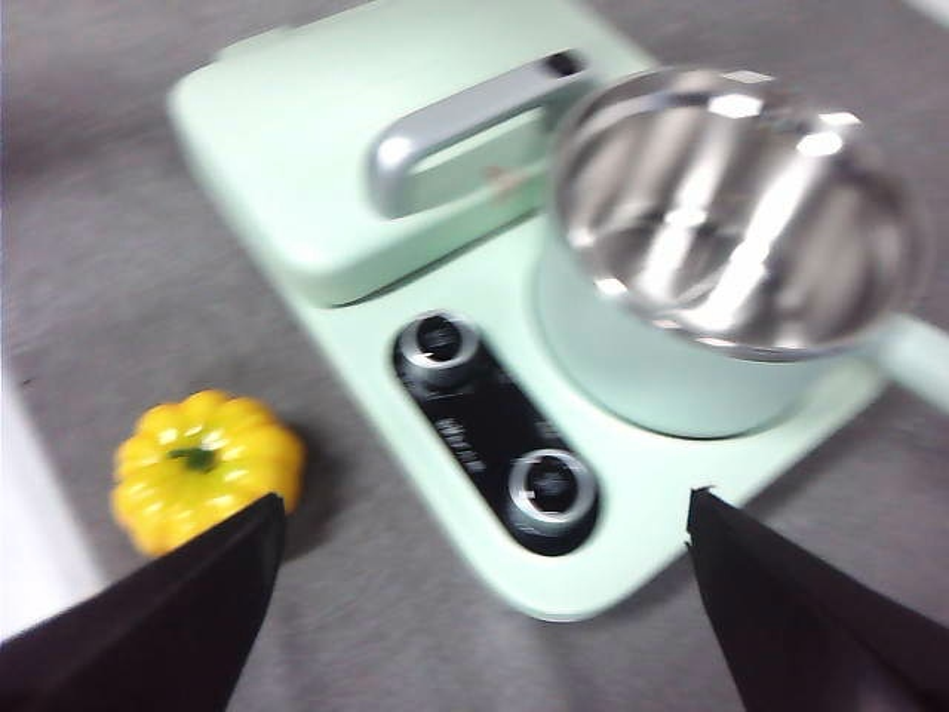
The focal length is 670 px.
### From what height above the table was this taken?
0.345 m

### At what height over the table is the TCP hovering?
0.224 m

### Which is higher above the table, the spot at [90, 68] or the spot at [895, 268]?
the spot at [895, 268]

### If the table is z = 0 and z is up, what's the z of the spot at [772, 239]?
0.102 m

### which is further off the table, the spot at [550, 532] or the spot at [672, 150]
the spot at [672, 150]

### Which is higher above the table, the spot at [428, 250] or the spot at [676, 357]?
the spot at [676, 357]

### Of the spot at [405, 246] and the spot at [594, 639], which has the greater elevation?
the spot at [405, 246]

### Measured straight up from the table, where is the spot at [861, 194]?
0.135 m

